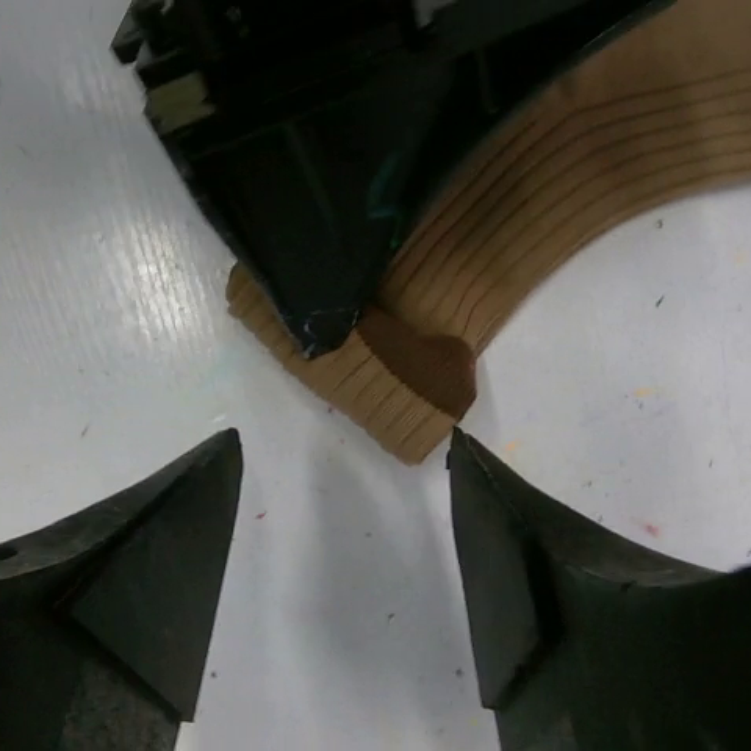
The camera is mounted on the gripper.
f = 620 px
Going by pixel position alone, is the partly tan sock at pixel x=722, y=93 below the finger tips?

No.

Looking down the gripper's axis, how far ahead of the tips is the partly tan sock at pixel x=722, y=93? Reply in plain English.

Looking down the gripper's axis, the fingertips are behind the partly tan sock at pixel x=722, y=93 by 11.5 centimeters.

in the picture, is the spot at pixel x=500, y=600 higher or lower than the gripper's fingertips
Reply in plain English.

In the picture, the spot at pixel x=500, y=600 appears lower than the gripper's fingertips.

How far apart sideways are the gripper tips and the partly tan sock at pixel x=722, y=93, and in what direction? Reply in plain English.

Measured left/right from the fingertips, the partly tan sock at pixel x=722, y=93 sits 12.0 centimeters to the right.

